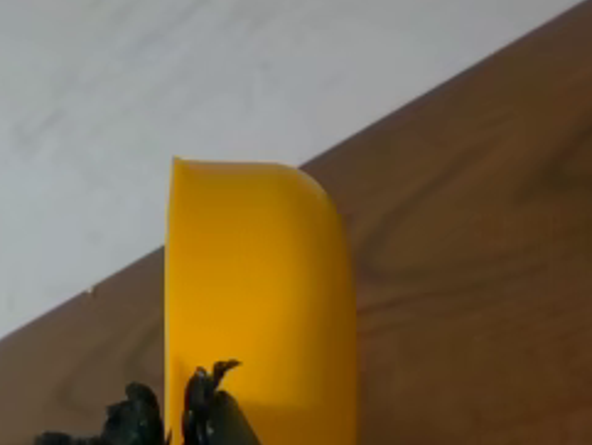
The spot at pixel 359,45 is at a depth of 47.5cm.
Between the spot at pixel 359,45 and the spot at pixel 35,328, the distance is 40.9cm.
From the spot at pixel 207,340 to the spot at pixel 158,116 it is 41.9cm.
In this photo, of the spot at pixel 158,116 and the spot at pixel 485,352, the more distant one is the spot at pixel 158,116.
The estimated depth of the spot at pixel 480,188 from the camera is 43.3cm.
